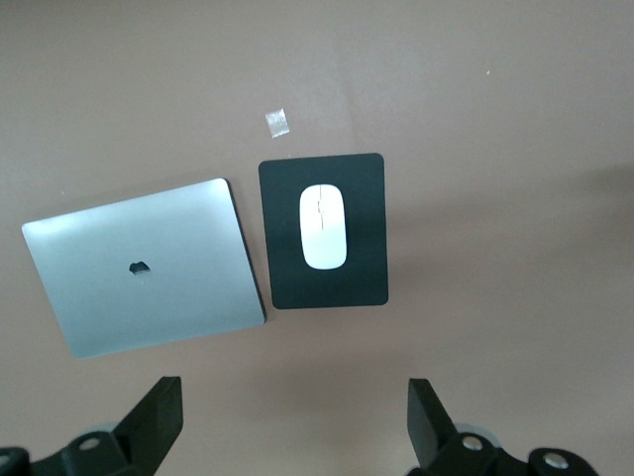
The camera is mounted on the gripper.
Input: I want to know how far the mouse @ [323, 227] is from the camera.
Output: Close to 0.517 meters.
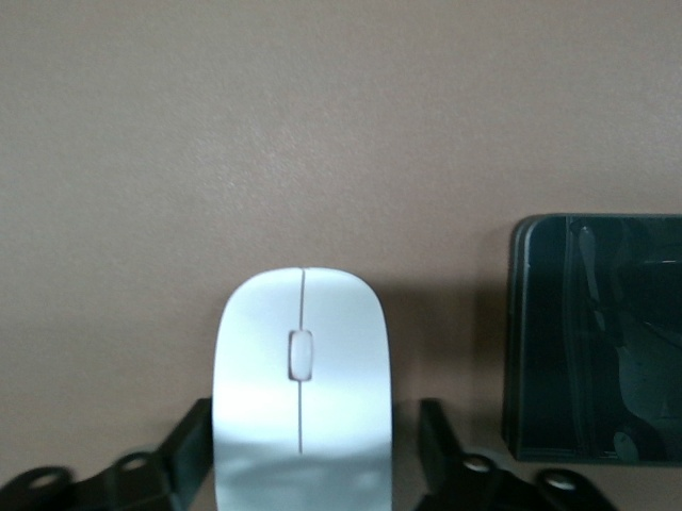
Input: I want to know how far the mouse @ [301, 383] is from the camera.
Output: Close to 0.134 meters.
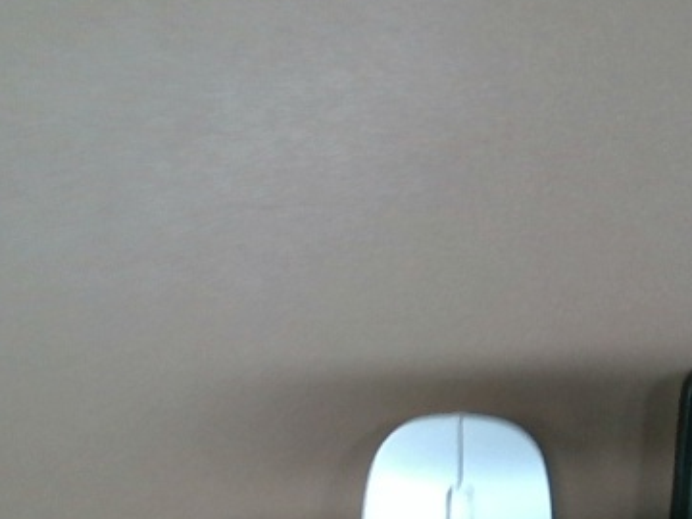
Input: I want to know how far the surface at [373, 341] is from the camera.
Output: Close to 0.240 meters.
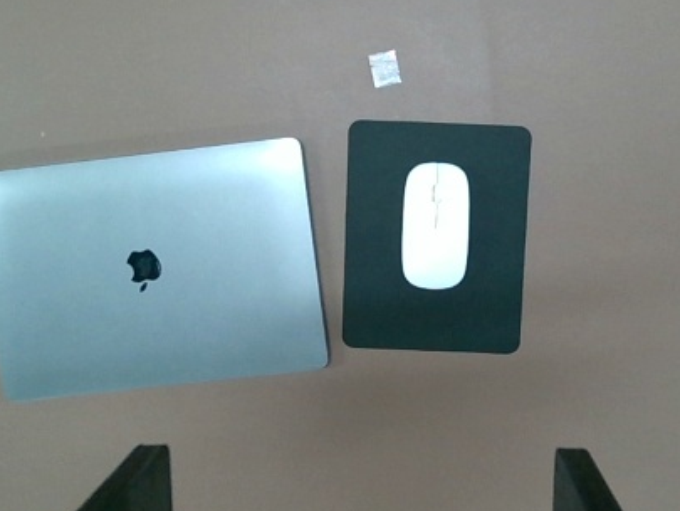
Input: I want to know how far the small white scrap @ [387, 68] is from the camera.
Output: Close to 0.570 meters.
